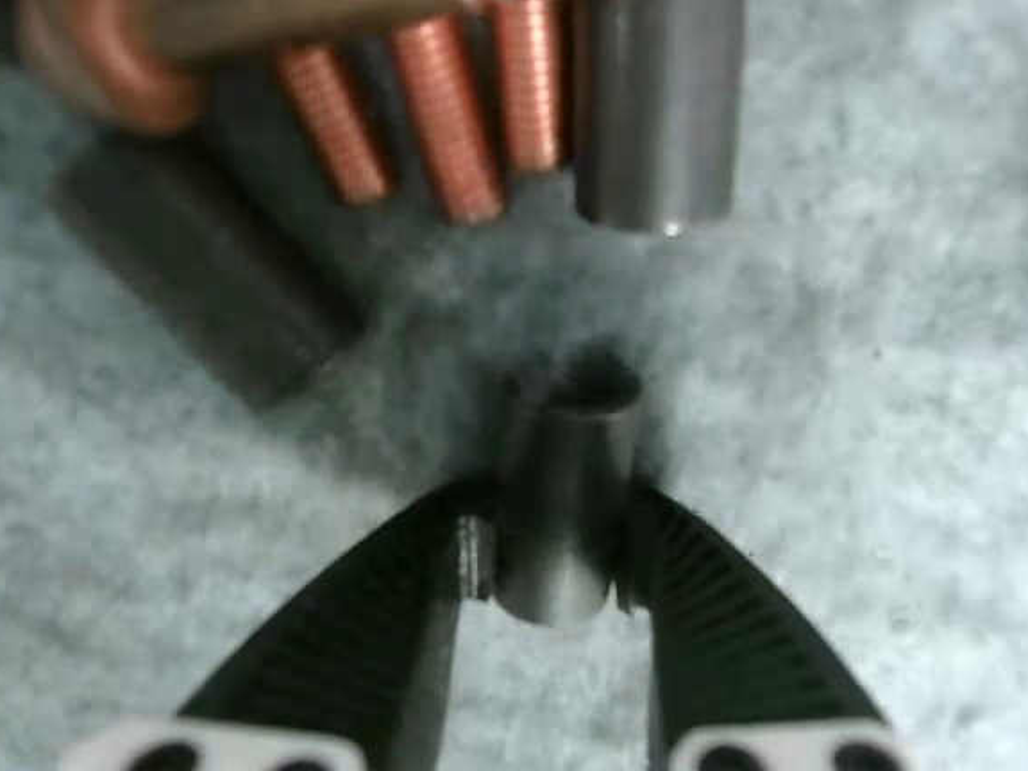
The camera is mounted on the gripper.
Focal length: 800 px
Before I go further, how long is the copper bolt at (431,56) in inches? Leave out the unit.
0.9

